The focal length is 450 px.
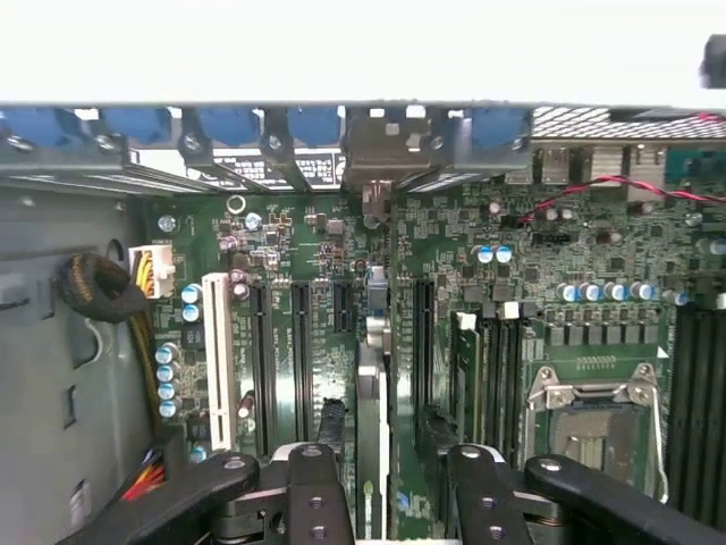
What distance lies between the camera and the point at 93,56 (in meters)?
0.068

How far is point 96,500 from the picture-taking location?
18.3 centimetres

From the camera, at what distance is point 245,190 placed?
0.215 metres

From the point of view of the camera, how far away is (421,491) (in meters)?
0.243

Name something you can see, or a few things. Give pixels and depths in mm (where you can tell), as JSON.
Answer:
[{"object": "gpu", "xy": [373, 376]}, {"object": "bare socket", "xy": [589, 408], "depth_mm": 241}, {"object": "green board", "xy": [329, 260], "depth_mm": 225}]

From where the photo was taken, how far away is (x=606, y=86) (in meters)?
0.074

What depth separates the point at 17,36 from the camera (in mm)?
67

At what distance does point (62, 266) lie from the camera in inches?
6.39

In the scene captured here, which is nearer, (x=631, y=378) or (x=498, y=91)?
(x=498, y=91)

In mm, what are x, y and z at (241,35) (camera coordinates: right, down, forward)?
(-19, -38, 69)

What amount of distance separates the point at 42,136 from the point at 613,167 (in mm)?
211

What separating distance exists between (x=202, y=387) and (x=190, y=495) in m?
0.152

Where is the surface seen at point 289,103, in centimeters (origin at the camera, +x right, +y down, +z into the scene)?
(-1.2, -2.8, 7.3)

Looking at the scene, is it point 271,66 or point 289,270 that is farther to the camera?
point 289,270

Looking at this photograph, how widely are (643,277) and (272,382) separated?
20.3 cm

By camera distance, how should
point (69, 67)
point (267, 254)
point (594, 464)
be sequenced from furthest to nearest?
point (594, 464)
point (267, 254)
point (69, 67)

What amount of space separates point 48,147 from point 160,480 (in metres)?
0.162

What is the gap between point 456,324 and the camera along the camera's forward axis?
0.742 feet
